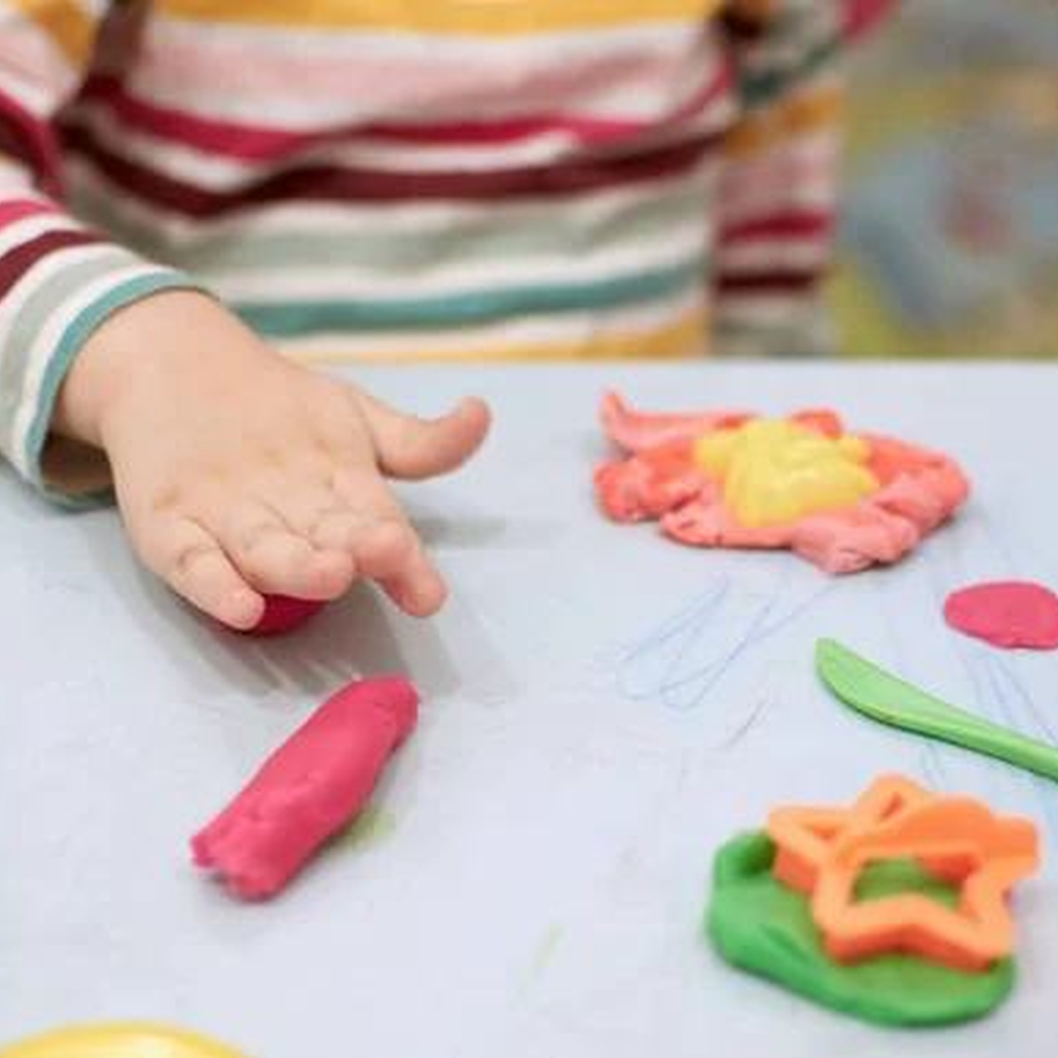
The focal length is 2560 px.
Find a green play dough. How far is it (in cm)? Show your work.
Position in the image: (801, 954)
Edge pixels: (713, 891), (996, 1007)
Size in the image = sqrt((996 - 713)^2 + (1007 - 891)^2) = 306 px
Actual size: about 5.4 cm
Depth = focal length * actual size / size in the image = 2560 * 5.4 / 306 = 45.2 cm
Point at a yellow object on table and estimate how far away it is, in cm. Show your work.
Position in the image: (784, 471)
Edge pixels: (693, 460), (880, 485)
Size in the image = sqrt((880 - 693)^2 + (485 - 460)^2) = 189 px
Actual size: about 4.2 cm
Depth = focal length * actual size / size in the image = 2560 * 4.2 / 189 = 56.9 cm
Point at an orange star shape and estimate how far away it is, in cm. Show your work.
Position in the image: (924, 842)
Edge pixels: (779, 853), (1029, 875)
Size in the image = sqrt((1029 - 779)^2 + (875 - 853)^2) = 251 px
Actual size: about 4.6 cm
Depth = focal length * actual size / size in the image = 2560 * 4.6 / 251 = 46.9 cm
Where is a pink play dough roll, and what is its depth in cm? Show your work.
Position in the image: (309, 787)
Edge pixels: (223, 880), (408, 682)
Size in the image = sqrt((408 - 223)^2 + (880 - 682)^2) = 271 px
Actual size: about 5.0 cm
Depth = focal length * actual size / size in the image = 2560 * 5.0 / 271 = 47.2 cm
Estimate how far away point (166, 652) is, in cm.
52.9
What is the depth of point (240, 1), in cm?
69.6
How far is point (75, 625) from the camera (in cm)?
53.6
